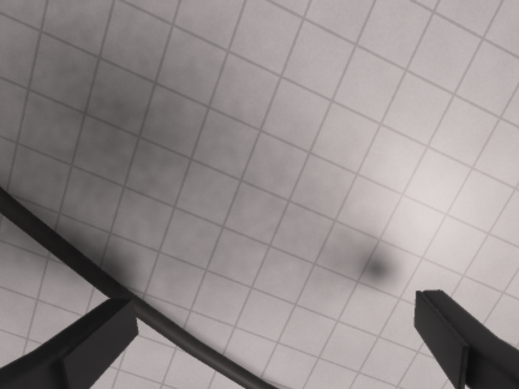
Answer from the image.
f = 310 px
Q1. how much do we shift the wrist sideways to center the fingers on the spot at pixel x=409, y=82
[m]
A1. 0.049 metres right, more or less.

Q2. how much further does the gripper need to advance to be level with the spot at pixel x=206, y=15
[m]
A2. 0.023 metres in the pointing direction.

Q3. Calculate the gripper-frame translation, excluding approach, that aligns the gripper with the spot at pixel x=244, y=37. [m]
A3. Correction is 0.011 metres left and 0.093 metres up.

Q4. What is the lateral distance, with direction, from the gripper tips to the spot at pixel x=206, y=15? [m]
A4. For the spot at pixel x=206, y=15: 0.024 metres left.

